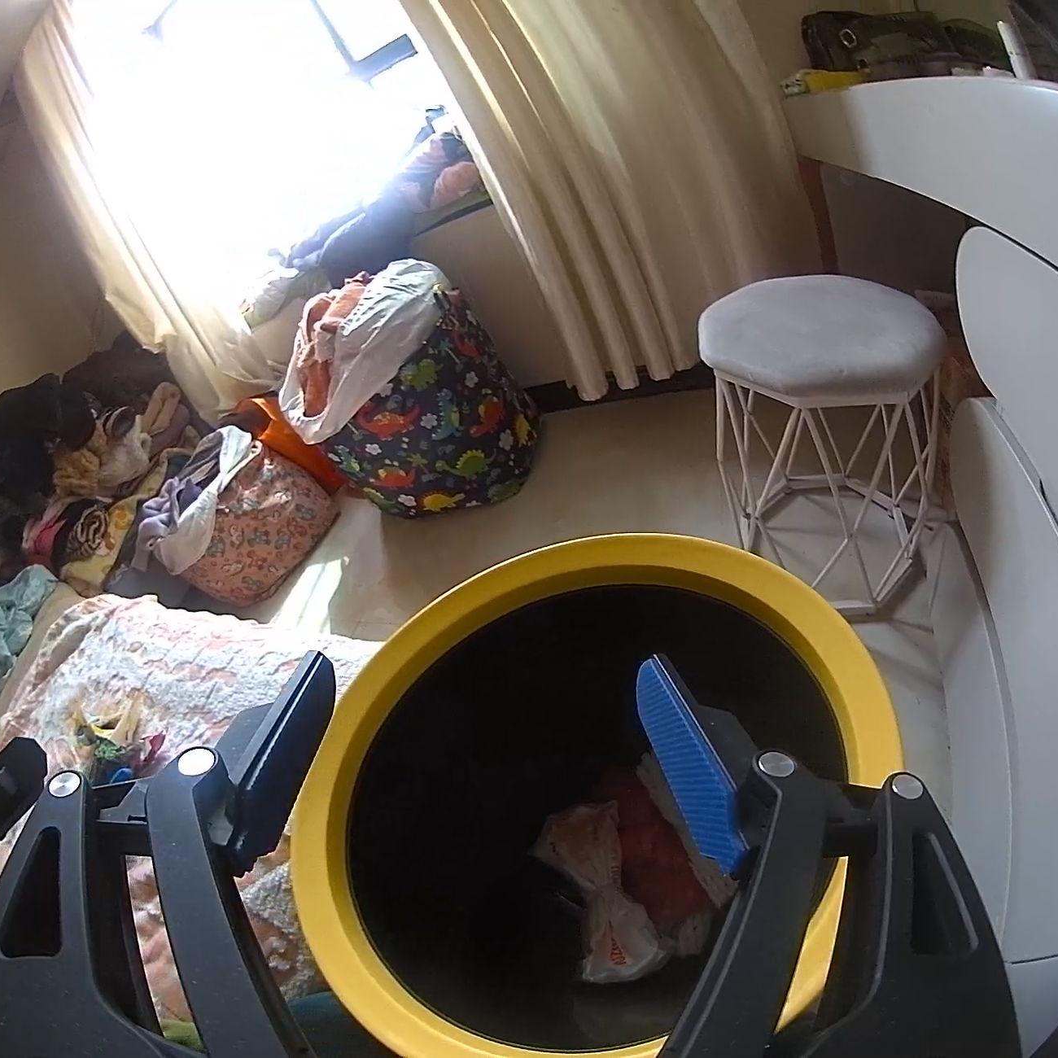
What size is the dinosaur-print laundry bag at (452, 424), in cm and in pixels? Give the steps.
True size ≈ 49.4 cm
Endpoints: (386, 511), (500, 362)
Apparent size = sqrt((500 - 386)^2 + (511 - 362)^2) = 188 px
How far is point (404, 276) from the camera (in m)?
1.025
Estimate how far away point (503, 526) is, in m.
1.201
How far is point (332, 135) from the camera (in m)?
1.374
